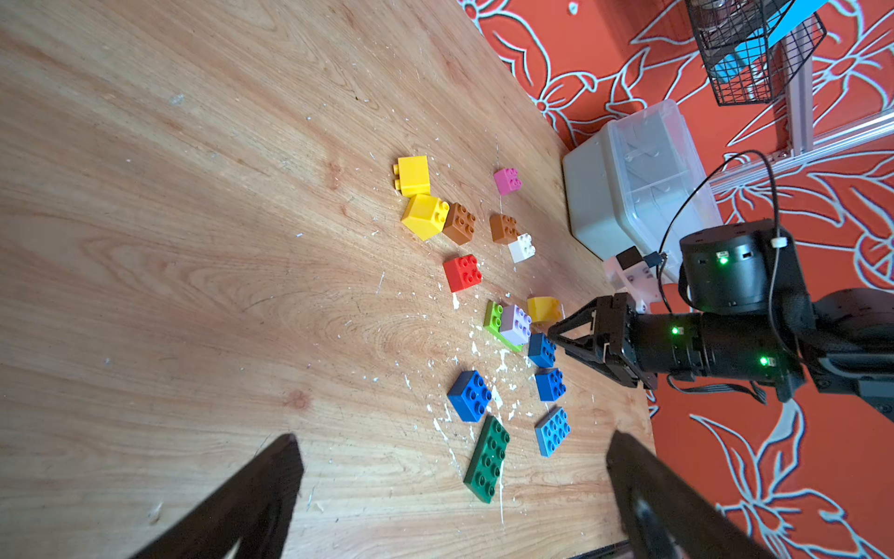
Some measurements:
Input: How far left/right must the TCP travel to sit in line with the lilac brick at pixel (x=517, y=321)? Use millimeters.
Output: 76 right
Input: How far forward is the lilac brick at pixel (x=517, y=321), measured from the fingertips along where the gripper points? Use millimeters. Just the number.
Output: 234
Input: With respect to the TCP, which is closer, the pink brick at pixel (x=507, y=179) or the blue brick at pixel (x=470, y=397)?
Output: blue brick
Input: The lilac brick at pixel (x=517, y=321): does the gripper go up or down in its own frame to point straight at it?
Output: down
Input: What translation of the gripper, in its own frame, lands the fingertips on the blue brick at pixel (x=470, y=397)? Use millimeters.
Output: 18 right, 140 down and 146 forward
